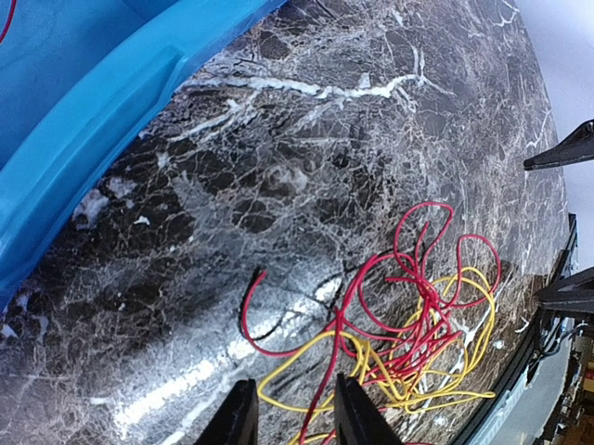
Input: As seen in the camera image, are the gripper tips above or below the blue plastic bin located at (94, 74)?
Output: below
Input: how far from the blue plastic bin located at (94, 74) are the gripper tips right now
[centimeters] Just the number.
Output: 11
